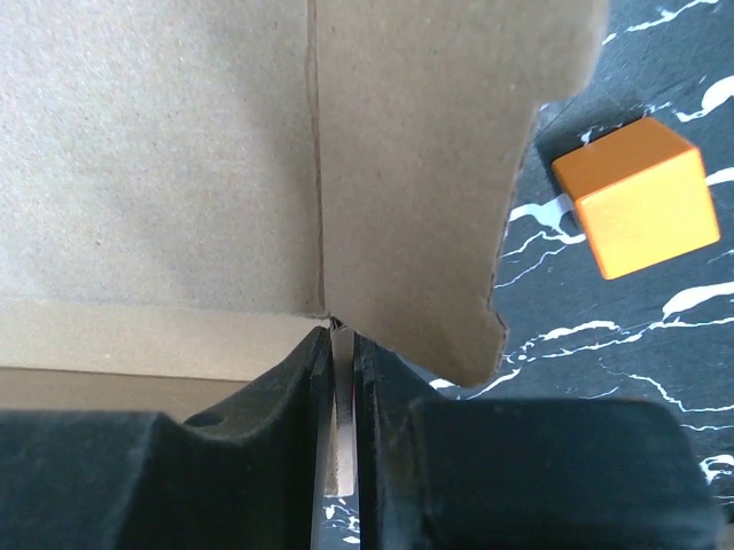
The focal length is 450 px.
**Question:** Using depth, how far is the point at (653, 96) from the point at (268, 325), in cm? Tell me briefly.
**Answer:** Measured point to point, the point at (653, 96) and the point at (268, 325) are 14.0 cm apart.

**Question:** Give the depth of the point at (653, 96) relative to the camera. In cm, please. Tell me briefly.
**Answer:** In this image, the depth of the point at (653, 96) is roughly 12.3 cm.

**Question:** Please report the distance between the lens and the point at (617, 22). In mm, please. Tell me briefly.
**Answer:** The distance from the camera to the point at (617, 22) is 114 mm.

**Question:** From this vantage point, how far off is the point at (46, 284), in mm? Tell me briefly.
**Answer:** The point at (46, 284) lies at roughly 152 mm from the camera.

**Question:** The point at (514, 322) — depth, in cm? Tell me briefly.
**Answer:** Seen from the camera, the point at (514, 322) lies at a depth of 17.3 cm.

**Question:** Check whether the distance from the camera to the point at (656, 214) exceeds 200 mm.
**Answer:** no

